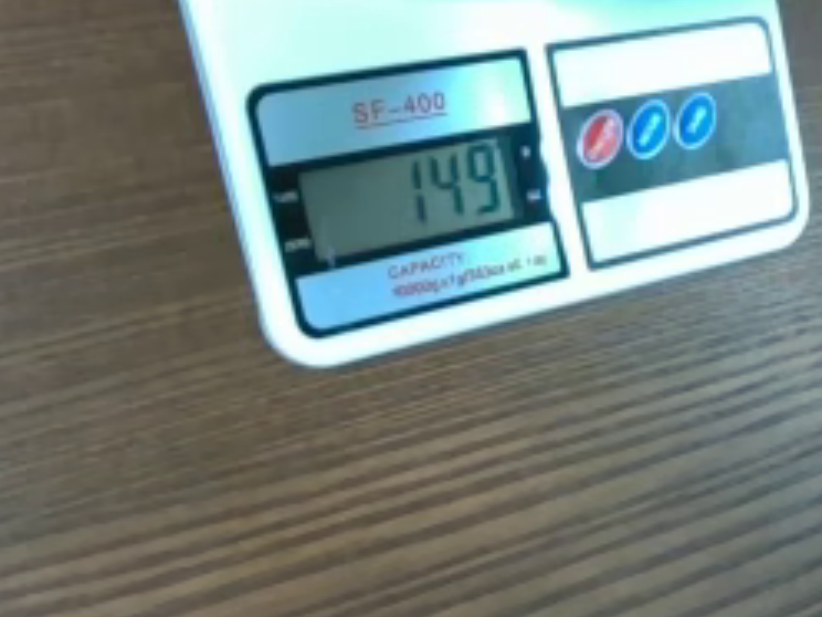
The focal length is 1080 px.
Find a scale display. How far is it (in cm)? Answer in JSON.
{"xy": [412, 197], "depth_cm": 24.5}
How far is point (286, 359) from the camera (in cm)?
24.8
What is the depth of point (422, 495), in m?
0.26
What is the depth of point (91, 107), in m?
0.23
